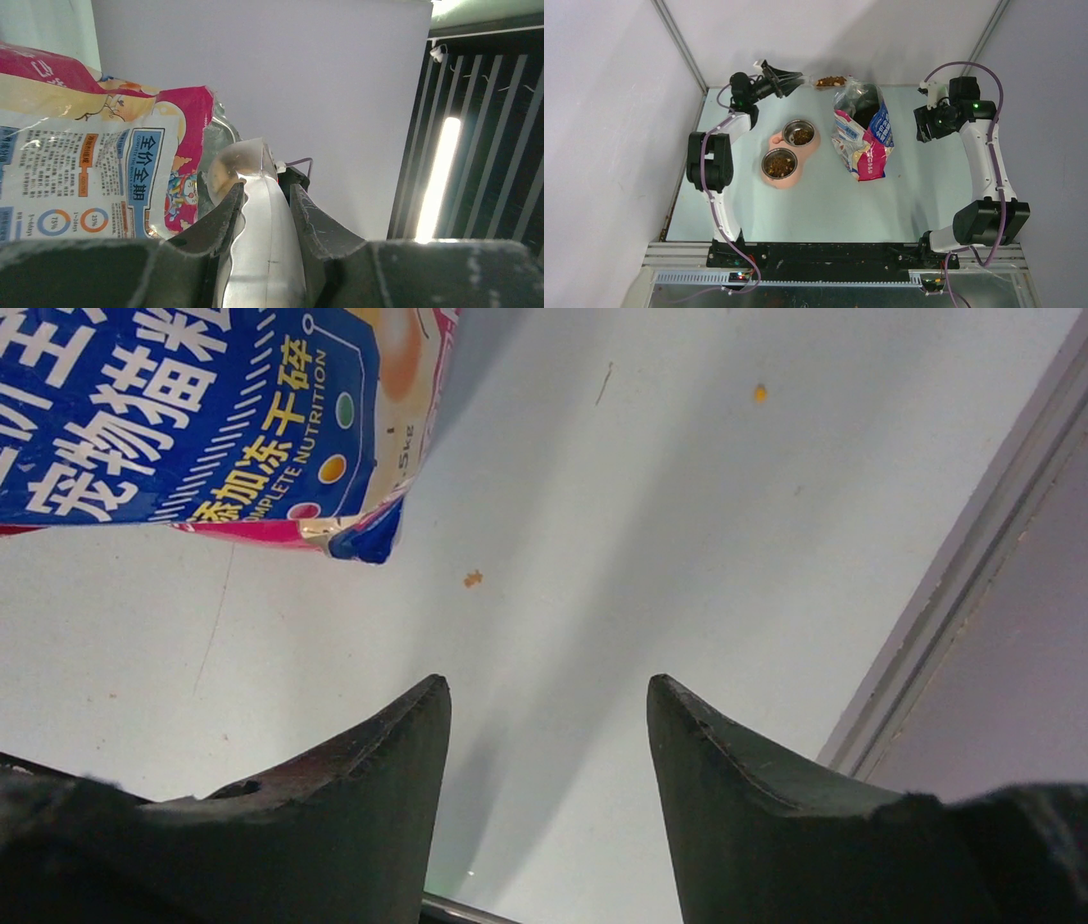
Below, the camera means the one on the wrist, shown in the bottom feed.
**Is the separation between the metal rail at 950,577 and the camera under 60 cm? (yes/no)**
Yes

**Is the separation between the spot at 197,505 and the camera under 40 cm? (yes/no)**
Yes

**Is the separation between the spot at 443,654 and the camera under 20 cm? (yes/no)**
No

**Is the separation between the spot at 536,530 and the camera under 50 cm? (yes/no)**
Yes

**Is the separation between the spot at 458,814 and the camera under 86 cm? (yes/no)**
Yes

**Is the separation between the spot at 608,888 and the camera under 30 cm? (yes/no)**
No

